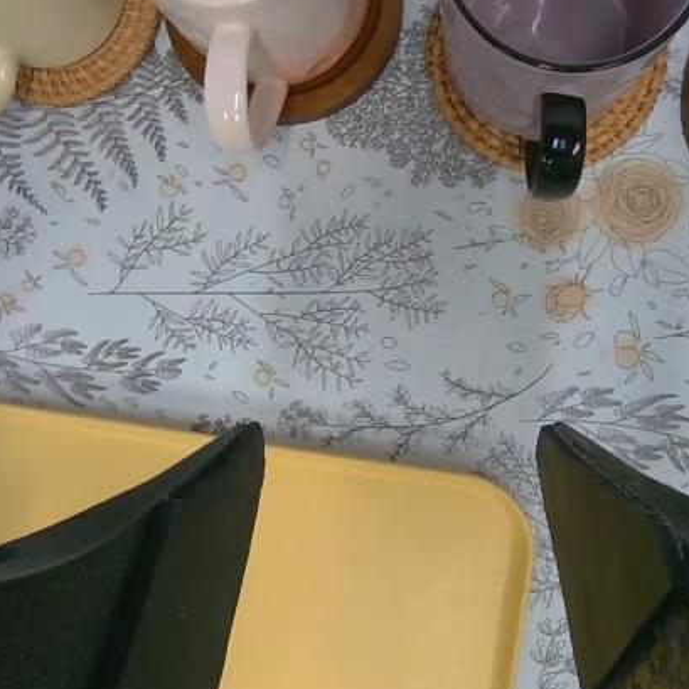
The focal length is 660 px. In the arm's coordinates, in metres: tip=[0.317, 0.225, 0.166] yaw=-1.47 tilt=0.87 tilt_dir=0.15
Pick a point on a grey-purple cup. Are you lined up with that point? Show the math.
Grey-purple cup: pixel (553, 29)
Spot straight below the gripper: (427, 396)
Error right in the picture ≈ 0.057 m
Error up in the picture ≈ 0.164 m
Picture right, in the arm's axes = (cos(yaw), sin(yaw)) = (cos(-1.47), sin(-1.47)) = (0.101, -0.995)
Picture up, in the arm's axes = (-sin(yaw), cos(yaw)) = (0.995, 0.101)
Move = error right × picture right + error up × picture up = 0.057 × (0.101, -0.995) + 0.164 × (0.995, 0.101) = (0.169, -0.040) m
New position = tip + move = (0.317, 0.225) + (0.169, -0.040) = (0.486, 0.185) m
Distance to move = √(0.169² + (-0.040)²) = 0.174 m
Lined up (within 0.02 m)? 0.174 ≥ 0.02, so no
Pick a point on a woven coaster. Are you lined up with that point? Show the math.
Woven coaster: pixel (612, 130)
Spot straight below the gripper: (427, 396)
Error right in the picture ≈ 0.084 m
Error up in the picture ≈ 0.120 m
Picture right, in the arm's axes = (cos(yaw), sin(yaw)) = (cos(-1.47), sin(-1.47)) = (0.101, -0.995)
Picture up, in the arm's axes = (-sin(yaw), cos(yaw)) = (0.995, 0.101)
Move = error right × picture right + error up × picture up = 0.084 × (0.101, -0.995) + 0.120 × (0.995, 0.101) = (0.128, -0.071) m
New position = tip + move = (0.317, 0.225) + (0.128, -0.071) = (0.445, 0.154) m
Distance to move = √(0.128² + (-0.071)²) = 0.146 m
Lined up (within 0.02 m)? 0.146 ≥ 0.02, so no
